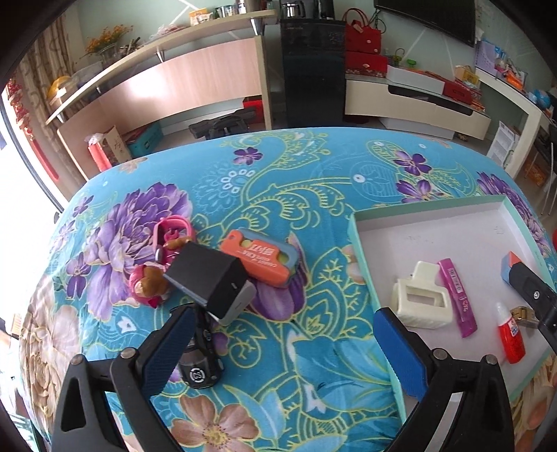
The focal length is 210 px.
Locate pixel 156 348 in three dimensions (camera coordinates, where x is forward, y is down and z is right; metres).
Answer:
(0.069, 0.042, -0.051)

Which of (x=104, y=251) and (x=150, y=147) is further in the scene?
(x=150, y=147)

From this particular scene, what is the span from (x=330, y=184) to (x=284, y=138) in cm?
12.1

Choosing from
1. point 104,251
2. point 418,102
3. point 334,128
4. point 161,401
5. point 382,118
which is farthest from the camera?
point 382,118

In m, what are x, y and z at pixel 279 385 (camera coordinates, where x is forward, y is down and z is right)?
(0.136, 0.106, -0.003)

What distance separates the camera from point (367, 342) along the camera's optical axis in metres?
0.15

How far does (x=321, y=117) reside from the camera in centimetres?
104.8

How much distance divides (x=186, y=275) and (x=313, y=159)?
0.22m

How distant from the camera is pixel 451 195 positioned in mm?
226

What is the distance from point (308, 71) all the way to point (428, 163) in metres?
0.95

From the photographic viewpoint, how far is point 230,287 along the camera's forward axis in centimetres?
14.6

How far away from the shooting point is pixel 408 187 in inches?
9.33

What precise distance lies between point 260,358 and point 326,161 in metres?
0.25

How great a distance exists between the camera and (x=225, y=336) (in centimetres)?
16.3

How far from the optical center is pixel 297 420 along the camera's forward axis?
11.8 cm

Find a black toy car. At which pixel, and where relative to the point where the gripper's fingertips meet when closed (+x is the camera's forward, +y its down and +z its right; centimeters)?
(200, 362), offset (0.2, 5.2, -6.0)

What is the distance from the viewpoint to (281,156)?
27.8 cm

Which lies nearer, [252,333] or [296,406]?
[296,406]
